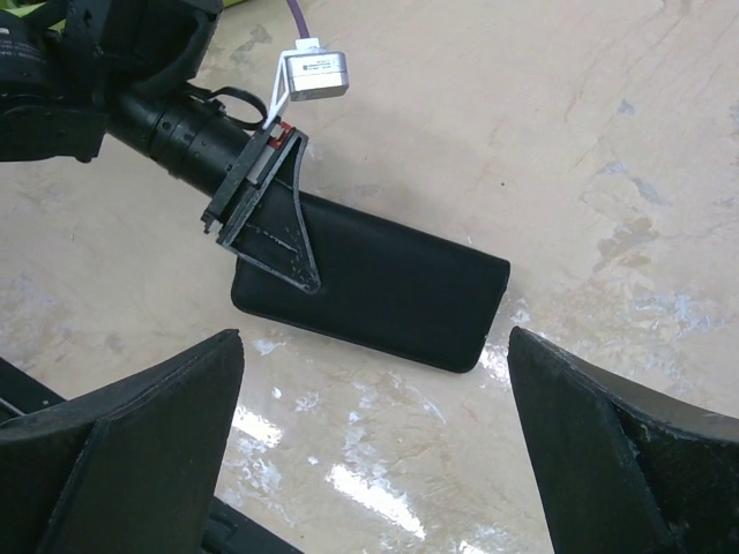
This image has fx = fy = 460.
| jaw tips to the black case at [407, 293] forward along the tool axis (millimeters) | 155 |
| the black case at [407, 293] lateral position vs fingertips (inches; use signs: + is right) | 1.0 |
